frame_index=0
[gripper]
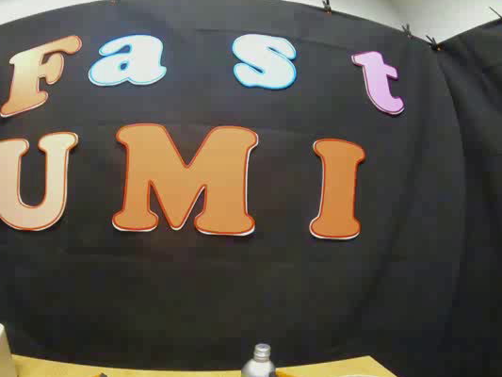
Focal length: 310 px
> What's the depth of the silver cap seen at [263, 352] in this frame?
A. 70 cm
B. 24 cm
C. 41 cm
C
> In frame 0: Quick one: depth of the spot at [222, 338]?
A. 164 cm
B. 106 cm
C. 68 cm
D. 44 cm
C
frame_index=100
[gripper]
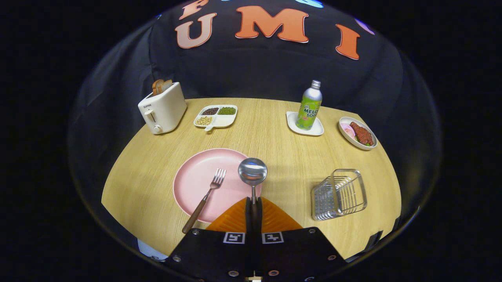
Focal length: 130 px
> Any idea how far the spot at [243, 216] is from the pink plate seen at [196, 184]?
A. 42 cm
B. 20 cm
B
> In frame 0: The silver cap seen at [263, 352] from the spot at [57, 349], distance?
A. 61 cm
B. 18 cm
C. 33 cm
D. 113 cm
A
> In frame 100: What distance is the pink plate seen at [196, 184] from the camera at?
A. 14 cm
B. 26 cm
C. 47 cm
B
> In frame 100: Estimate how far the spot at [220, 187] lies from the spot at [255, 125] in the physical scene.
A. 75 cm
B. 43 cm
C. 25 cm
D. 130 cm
C
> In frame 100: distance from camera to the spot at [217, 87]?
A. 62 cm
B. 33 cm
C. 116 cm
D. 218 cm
A
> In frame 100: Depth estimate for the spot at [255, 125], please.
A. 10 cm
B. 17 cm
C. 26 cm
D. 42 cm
D
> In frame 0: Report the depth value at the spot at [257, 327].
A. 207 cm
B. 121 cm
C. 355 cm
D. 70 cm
D
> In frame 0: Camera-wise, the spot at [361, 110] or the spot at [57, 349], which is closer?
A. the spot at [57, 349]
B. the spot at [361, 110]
A
